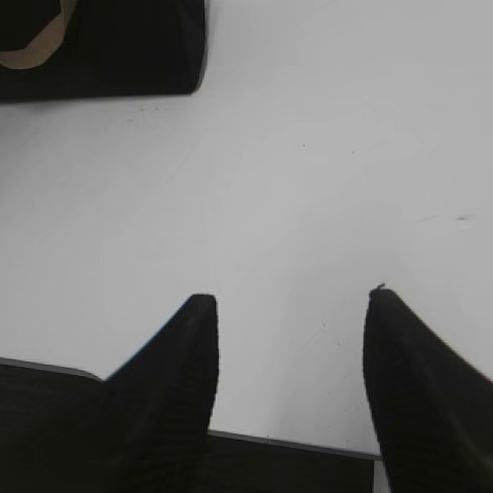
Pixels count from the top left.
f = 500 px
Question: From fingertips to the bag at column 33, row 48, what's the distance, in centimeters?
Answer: 38.7 cm.

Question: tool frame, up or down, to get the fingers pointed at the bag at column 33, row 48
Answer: Up.

